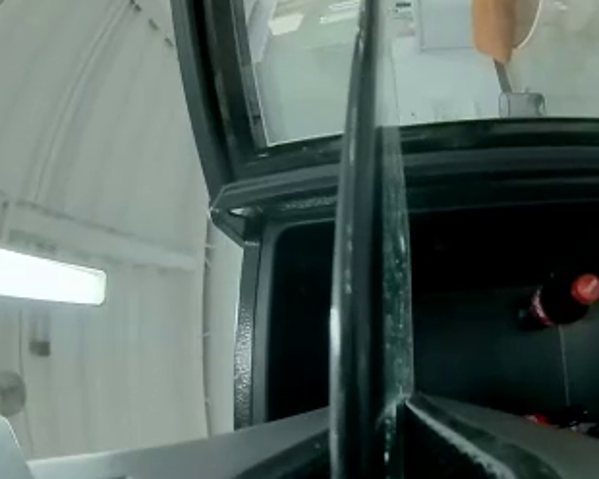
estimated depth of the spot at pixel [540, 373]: 31.1 cm
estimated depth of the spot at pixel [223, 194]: 23.7 cm
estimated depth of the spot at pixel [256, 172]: 23.0 cm
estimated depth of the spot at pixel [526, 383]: 31.7 cm
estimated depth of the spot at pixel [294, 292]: 27.1 cm
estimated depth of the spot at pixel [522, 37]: 74.5 cm
